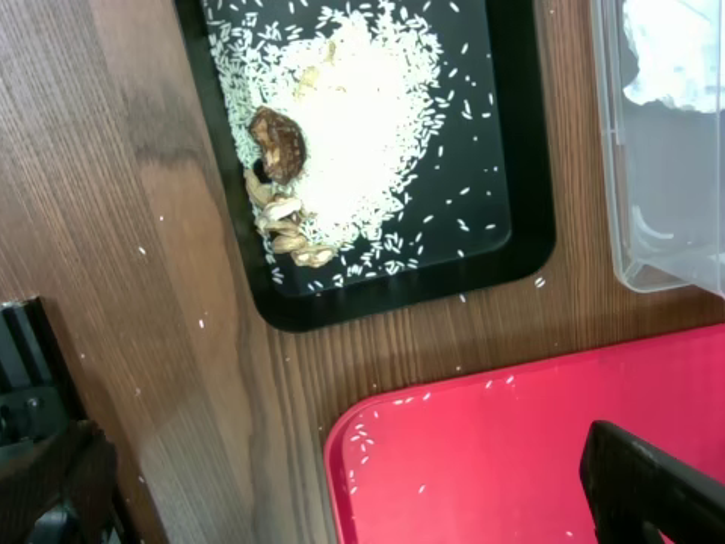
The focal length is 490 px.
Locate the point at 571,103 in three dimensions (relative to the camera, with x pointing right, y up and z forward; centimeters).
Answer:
(14.0, 11.3, 33.2)

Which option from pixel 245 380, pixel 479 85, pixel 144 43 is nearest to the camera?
pixel 144 43

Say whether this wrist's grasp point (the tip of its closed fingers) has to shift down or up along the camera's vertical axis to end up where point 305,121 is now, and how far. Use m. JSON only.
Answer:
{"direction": "up", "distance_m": 0.128}

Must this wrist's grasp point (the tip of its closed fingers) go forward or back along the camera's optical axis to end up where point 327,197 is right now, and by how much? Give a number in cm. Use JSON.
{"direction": "forward", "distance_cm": 22.2}

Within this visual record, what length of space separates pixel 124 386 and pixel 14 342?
0.073 m

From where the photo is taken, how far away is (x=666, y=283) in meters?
0.365

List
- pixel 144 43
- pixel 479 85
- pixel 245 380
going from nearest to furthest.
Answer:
pixel 144 43 → pixel 479 85 → pixel 245 380

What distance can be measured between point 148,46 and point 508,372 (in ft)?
1.071

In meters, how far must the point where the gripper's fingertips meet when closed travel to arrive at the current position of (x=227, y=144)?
0.246

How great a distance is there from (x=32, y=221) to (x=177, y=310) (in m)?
0.105

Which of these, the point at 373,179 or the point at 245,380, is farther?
the point at 245,380

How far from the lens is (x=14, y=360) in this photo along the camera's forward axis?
0.989 feet

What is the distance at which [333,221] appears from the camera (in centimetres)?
32.2

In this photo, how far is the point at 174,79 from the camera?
0.966 feet

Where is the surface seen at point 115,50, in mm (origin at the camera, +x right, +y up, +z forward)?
(-147, 132, 286)

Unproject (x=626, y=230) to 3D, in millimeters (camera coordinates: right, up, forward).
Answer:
(189, 30, 355)

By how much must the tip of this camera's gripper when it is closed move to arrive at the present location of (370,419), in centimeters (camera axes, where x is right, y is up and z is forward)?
(1.0, -7.5, 26.8)

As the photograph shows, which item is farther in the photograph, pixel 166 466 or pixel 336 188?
pixel 166 466

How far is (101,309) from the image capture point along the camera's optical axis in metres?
0.320

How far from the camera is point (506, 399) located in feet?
1.237

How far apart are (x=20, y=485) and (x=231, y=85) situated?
269mm

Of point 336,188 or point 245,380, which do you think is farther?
point 245,380

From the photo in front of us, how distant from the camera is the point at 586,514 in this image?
0.416m

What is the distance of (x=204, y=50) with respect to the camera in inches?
11.31

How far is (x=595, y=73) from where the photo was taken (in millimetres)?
329

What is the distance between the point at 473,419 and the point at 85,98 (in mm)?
344

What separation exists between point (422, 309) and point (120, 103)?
0.237 meters
